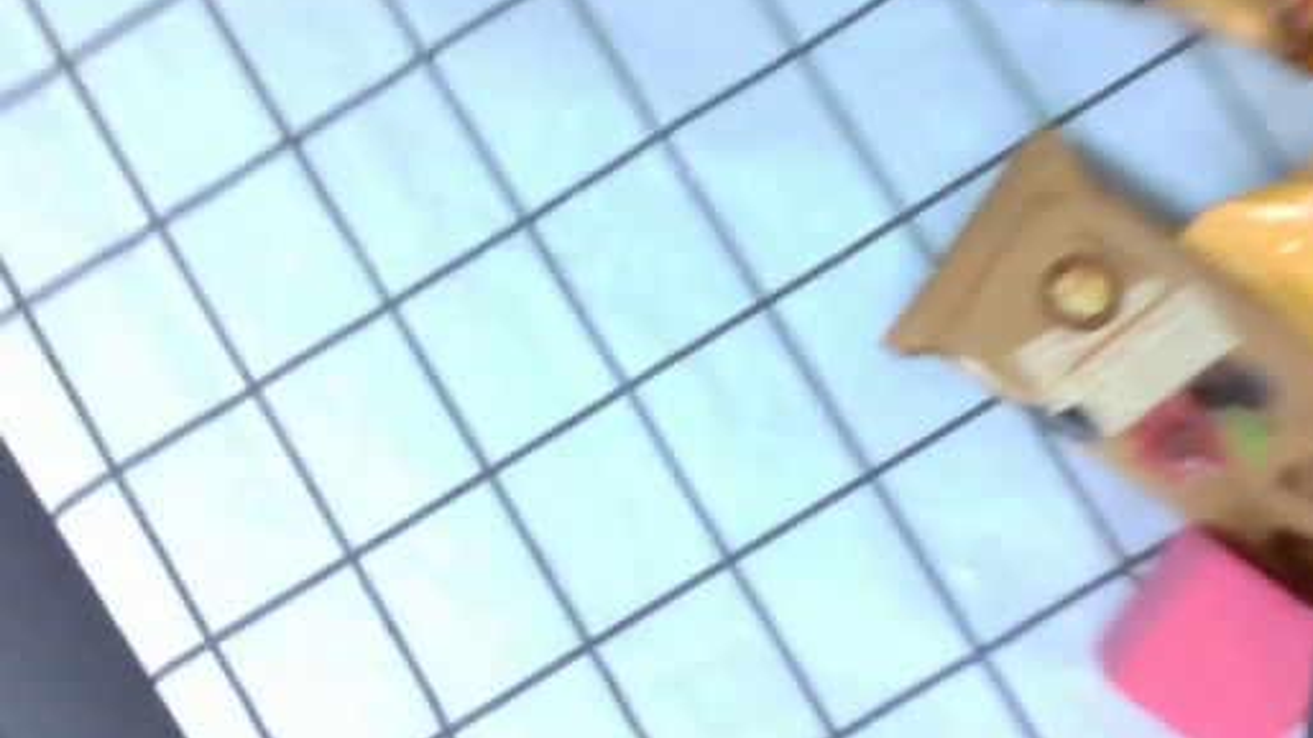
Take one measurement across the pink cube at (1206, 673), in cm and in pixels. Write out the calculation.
True span ≈ 3.7 cm
Opposite edges: (1170, 724), (1273, 581)
Apparent span = √((1273 − 1170)² + (724 − 581)²) = 176 px
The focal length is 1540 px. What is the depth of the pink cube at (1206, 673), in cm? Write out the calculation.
Depth = focal length × true span / apparent span = 1540 × 3.7 / 176 = 32.4 cm
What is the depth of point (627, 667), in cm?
37.6
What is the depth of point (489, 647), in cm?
37.9
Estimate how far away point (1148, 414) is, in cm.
35.1
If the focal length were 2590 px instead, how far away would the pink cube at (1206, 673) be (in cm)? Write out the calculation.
Depth = focal length × true span / apparent span = 2590 × 3.7 / 176 = 54.4 cm
